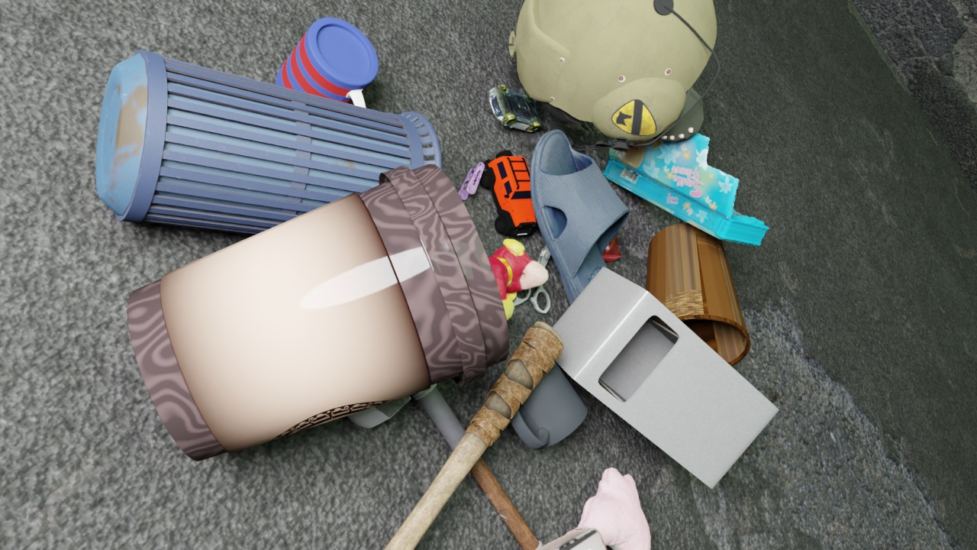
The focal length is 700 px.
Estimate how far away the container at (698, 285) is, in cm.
92.9
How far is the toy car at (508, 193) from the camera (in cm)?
83.1
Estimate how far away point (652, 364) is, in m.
0.729
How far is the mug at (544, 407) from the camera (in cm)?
71.0
